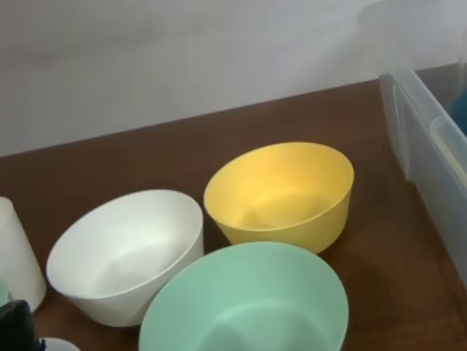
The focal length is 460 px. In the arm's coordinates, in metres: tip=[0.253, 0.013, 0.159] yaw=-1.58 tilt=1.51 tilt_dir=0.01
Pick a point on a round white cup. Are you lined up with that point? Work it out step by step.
Round white cup: pixel (130, 244)
Spot straight below the gripper: below the picture
Offset right in the picture ≈ -0.149 m
Offset up in the picture ≈ 0.240 m
Picture right, in the arm's axes = (cos(yaw), sin(yaw)) = (cos(-1.58), sin(-1.58)) = (-0.009, -1.000)
Picture up, in the arm's axes = (-sin(yaw), cos(yaw)) = (1.000, -0.009)
Move = offset right × picture right + offset up × picture up = -0.149 × (-0.009, -1.000) + 0.240 × (1.000, -0.009) = (0.241, 0.147) m
New position = tip + move = (0.253, 0.013) + (0.241, 0.147) = (0.494, 0.160) m
Length of the move = √(0.241² + 0.147²) = 0.282 m
Lined up (within 0.02 m)? 0.282 ≥ 0.02, so no
